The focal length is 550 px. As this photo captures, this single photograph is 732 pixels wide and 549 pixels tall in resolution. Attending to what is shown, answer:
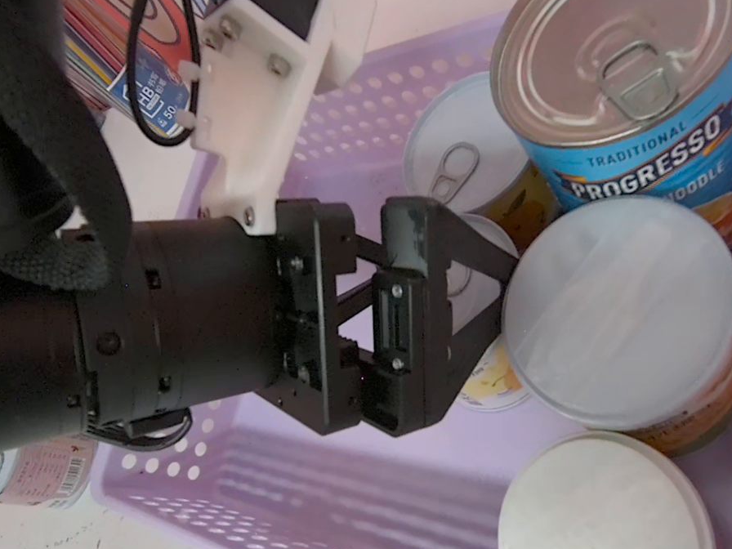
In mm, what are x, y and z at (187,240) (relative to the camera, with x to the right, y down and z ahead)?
(-55, -9, 179)

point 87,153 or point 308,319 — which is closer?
point 87,153

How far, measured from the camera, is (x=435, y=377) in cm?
17.7

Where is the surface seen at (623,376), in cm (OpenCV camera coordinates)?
(8.4, 3.1, 17.0)

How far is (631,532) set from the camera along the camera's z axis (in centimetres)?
15.9

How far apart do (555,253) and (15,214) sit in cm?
16.5

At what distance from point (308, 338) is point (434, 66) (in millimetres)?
190

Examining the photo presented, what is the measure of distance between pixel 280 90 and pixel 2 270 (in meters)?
0.098

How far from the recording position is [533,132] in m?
0.199

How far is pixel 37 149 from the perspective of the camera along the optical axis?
123 millimetres

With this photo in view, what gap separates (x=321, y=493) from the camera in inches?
13.02

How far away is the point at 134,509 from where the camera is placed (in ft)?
0.980

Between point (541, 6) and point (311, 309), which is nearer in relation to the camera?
point (311, 309)

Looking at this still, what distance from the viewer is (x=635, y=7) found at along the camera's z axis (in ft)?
0.629

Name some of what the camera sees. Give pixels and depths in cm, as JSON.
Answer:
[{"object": "lavender basket", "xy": [332, 517], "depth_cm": 31.9}, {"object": "pale-lidded can", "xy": [606, 542], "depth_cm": 16.2}]

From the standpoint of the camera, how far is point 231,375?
0.183 meters

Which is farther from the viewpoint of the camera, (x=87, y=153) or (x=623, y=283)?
(x=623, y=283)

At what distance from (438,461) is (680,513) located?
0.152 metres
